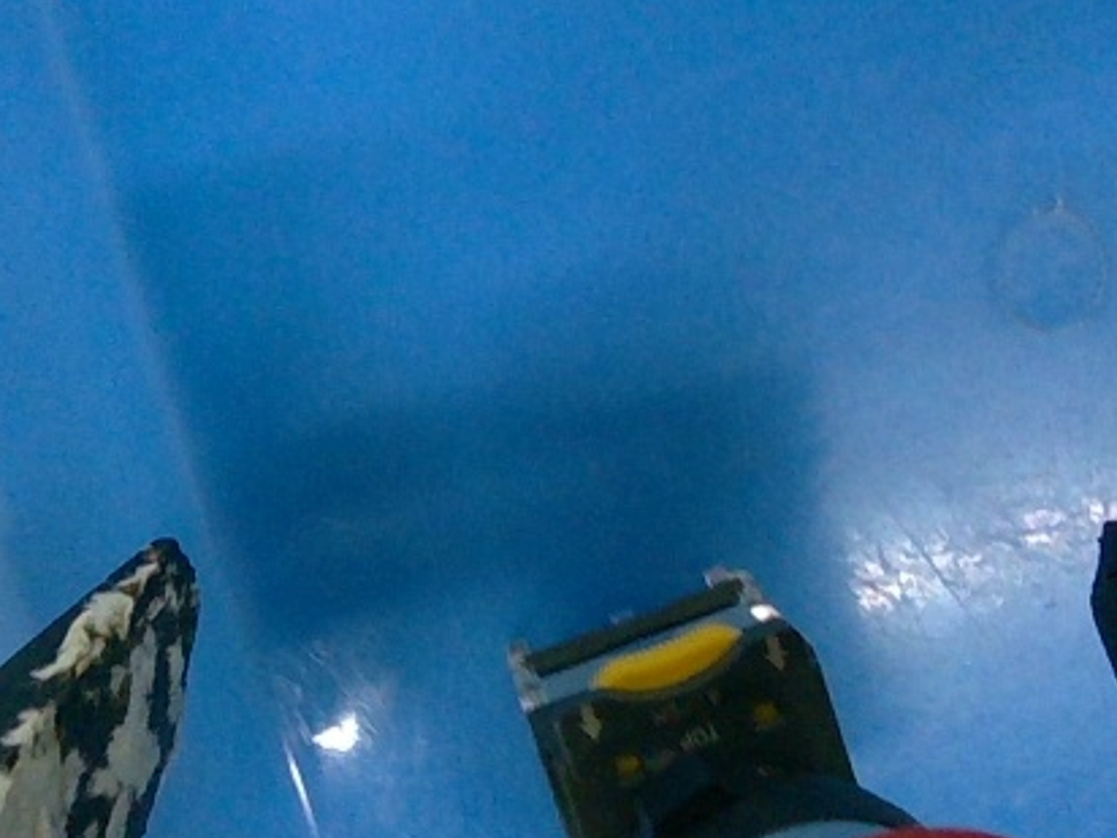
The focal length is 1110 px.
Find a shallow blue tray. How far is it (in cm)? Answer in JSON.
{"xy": [492, 145], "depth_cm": 13.9}
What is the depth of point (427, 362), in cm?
13.8
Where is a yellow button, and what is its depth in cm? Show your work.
Position in the image: (679, 660)
Endpoints: (604, 688), (738, 636)
Apparent span = √((738 − 604)² + (688 − 636)²) = 144 px
True span ≈ 1.4 cm
Distance = focal length × true span / apparent span = 1110 × 1.4 / 144 = 10.8 cm
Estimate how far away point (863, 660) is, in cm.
14.3
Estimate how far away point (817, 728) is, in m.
0.105
